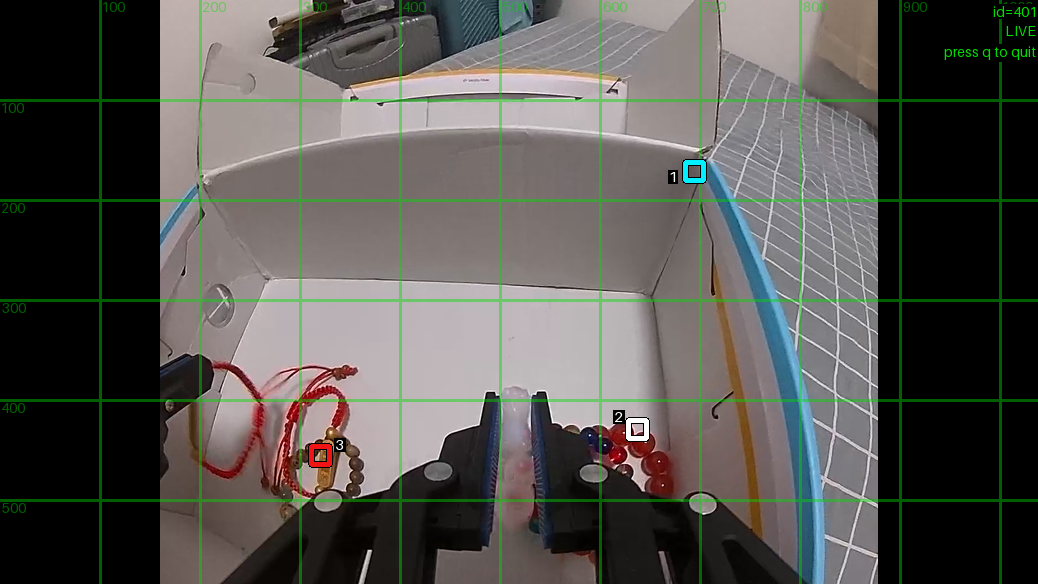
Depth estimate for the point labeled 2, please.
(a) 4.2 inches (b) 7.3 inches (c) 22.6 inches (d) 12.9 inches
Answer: b
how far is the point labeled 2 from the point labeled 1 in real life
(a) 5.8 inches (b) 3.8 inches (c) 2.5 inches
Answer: a
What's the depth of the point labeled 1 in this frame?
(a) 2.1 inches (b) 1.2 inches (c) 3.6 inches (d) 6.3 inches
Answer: d
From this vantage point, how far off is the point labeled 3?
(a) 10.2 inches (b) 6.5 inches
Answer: b
